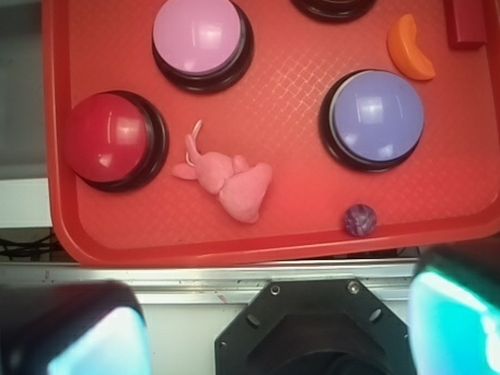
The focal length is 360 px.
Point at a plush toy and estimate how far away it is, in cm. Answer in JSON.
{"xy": [239, 184], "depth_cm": 27.7}
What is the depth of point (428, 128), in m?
0.313
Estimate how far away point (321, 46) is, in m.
0.313
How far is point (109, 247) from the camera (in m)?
0.303
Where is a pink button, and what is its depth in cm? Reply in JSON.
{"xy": [197, 31], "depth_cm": 28.1}
